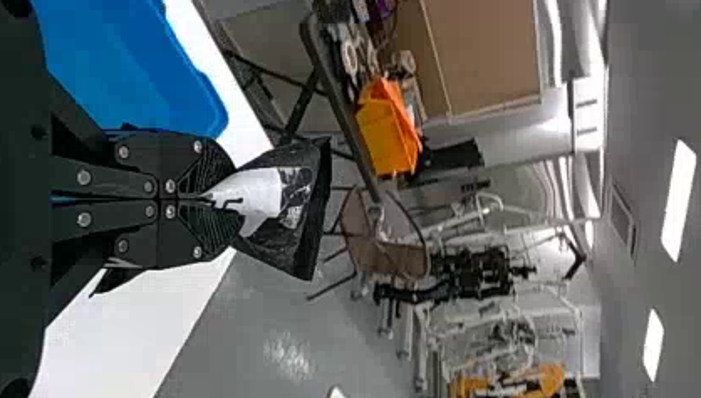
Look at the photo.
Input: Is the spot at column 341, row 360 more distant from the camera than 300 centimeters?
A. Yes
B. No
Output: B. No
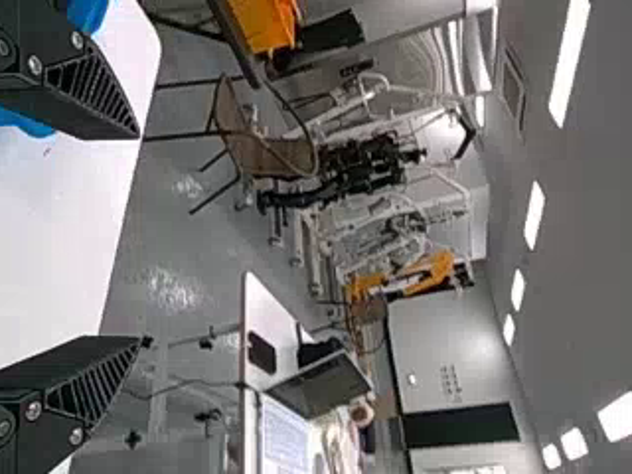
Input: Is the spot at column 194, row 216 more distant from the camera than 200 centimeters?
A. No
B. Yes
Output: B. Yes
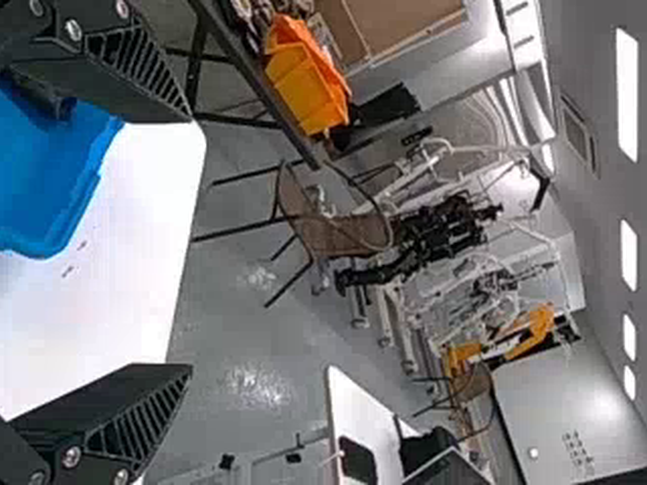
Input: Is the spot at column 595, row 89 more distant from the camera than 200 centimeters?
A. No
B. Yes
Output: B. Yes
